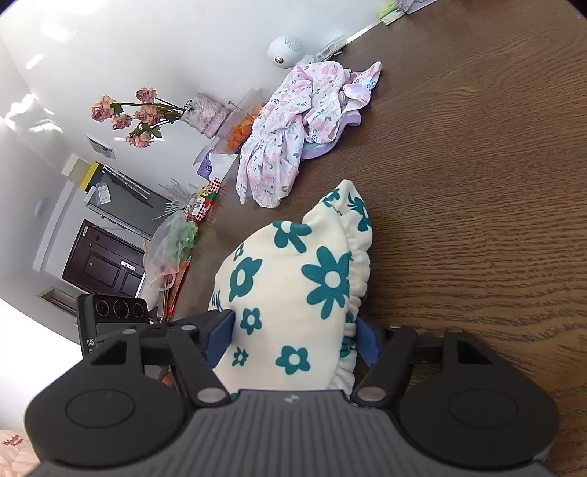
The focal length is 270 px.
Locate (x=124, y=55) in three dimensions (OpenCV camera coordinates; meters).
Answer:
(-0.677, -0.774, 0.737)

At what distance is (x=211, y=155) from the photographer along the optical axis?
0.876 meters

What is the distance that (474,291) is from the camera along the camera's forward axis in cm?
11.2

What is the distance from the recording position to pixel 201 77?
794mm

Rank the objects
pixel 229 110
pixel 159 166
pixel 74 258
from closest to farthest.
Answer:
pixel 229 110 < pixel 159 166 < pixel 74 258

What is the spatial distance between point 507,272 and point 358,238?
0.080 m

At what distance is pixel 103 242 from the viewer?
3.766 m

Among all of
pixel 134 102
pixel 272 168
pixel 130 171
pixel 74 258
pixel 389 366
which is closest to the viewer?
pixel 389 366

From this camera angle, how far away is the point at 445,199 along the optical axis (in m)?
0.150

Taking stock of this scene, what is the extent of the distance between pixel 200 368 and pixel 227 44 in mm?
850

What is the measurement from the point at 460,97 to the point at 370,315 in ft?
0.603

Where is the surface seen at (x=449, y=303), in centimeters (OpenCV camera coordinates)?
(8.0, 2.8, 12.1)

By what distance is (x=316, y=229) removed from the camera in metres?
0.137

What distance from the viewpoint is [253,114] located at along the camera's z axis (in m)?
0.774

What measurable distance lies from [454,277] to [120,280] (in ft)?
15.753

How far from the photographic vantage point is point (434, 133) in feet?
0.582

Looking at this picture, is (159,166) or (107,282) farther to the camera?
(107,282)

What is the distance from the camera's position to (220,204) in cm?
68.4

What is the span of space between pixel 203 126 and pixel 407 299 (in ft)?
3.241

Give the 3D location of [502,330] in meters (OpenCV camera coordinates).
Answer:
(0.093, 0.036, 0.092)

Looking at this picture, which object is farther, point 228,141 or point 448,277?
point 228,141

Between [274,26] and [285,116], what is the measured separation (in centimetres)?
42.0

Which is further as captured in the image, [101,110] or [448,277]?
[101,110]
